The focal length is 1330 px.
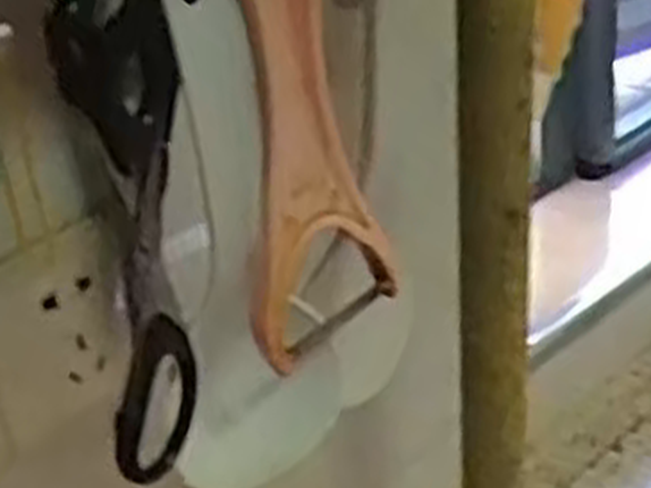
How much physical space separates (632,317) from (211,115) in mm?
575

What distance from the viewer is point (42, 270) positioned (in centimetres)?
52.1

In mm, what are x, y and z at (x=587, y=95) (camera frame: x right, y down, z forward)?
(185, -104, 952)

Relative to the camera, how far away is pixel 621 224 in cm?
100.7

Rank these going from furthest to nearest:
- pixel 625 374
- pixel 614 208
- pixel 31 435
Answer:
pixel 614 208, pixel 625 374, pixel 31 435

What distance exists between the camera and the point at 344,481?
0.74 m

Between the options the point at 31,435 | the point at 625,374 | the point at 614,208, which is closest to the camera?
the point at 31,435

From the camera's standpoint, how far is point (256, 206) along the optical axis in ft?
1.37

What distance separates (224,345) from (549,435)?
0.44m

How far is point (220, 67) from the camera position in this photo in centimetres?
39.4

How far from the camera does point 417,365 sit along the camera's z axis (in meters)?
0.73

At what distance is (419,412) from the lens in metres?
0.74

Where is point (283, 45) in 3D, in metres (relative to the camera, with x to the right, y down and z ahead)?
(-0.013, -0.060, 0.408)

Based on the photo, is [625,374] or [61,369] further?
[625,374]

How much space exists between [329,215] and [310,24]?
0.212 ft

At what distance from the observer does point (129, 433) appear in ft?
1.33

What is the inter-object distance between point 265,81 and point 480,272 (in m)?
0.22

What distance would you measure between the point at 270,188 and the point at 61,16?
3.62 inches

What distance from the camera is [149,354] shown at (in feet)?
1.32

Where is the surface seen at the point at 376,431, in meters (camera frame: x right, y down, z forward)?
(0.029, 0.105, 0.739)

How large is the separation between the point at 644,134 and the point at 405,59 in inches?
18.72

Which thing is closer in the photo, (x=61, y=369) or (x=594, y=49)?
(x=61, y=369)
